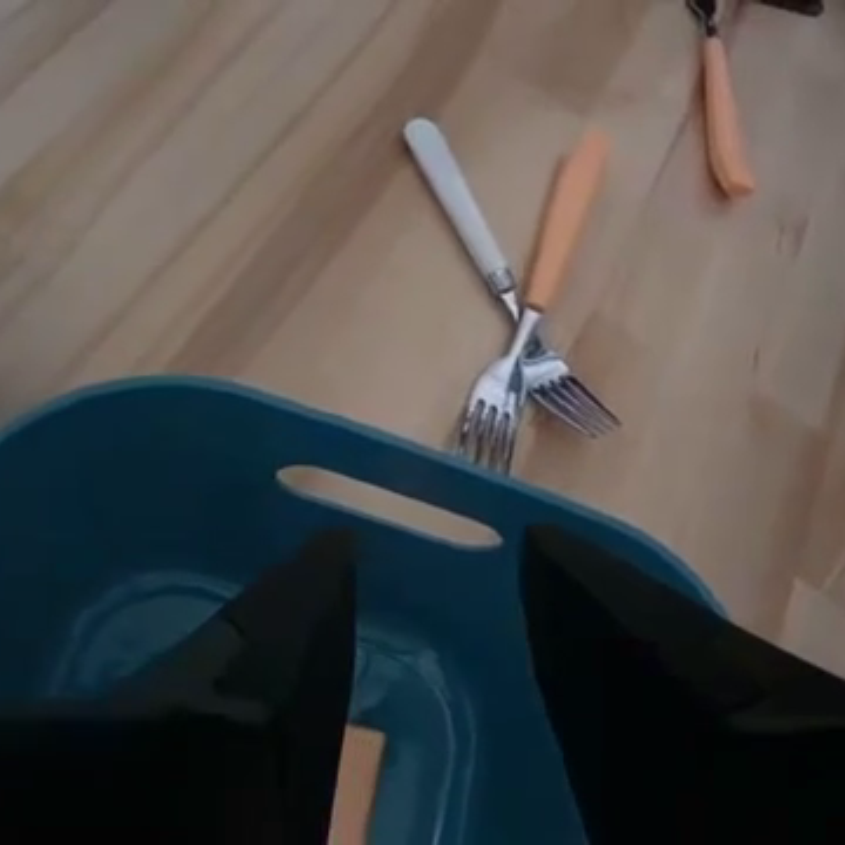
Operator: Sideways distance, fingertips to the blue bin at 118,512?
Robot: 8.2 cm to the left
Operator: How far must the jaws travel forward to reach the level of the blue bin at 118,512?
Robot: 9.0 cm
